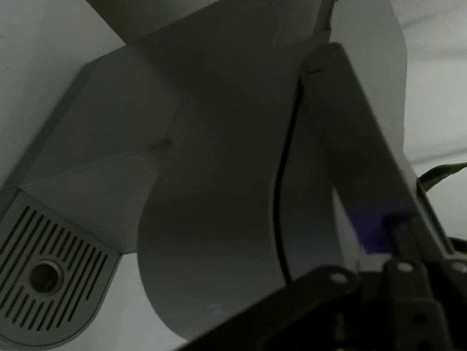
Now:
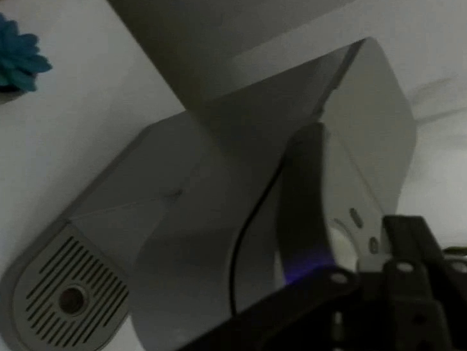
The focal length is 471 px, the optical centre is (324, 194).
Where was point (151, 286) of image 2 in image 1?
[166, 256]
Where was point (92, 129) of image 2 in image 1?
[20, 74]
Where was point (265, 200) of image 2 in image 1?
[287, 140]
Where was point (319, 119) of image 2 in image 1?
[329, 38]
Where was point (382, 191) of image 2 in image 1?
[385, 115]
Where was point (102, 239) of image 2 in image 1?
[66, 204]
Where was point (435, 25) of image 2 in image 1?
out of view
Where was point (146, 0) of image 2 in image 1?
out of view
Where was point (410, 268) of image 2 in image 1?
on the gripper
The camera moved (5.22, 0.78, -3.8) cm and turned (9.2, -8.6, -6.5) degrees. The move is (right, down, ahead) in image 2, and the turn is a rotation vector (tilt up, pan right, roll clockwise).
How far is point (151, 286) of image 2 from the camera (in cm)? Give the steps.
Same point in image 1: (166, 256)
Lens distortion: small
Without the rotation = (166, 256) rotated by (-9.2, 8.6, 6.5) degrees = (228, 317)
Shift in x = 228 - 151 = 77 px
Pixels from centre = 228 - 324 = -96 px
Depth = (focal length * move right - pixels from centre * move ahead) / shift = (471 * 5.22 - (-96) * (-3.8)) / 77 = (2458.62 - 364.8) / 77 = 2093.82 / 77 = 27.2 cm
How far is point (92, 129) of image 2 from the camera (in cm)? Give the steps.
Same point in image 1: (20, 74)
Lens distortion: small
Without the rotation = (20, 74) rotated by (-9.2, 8.6, 6.5) degrees = (129, 132)
Shift in x = 129 - 92 = 37 px
Pixels from centre = 129 - 324 = -195 px
Depth = (focal length * move right - pixels from centre * move ahead) / shift = (471 * 5.22 - (-195) * (-3.8)) / 37 = (2458.62 - 741) / 37 = 1717.62 / 37 = 46.4 cm
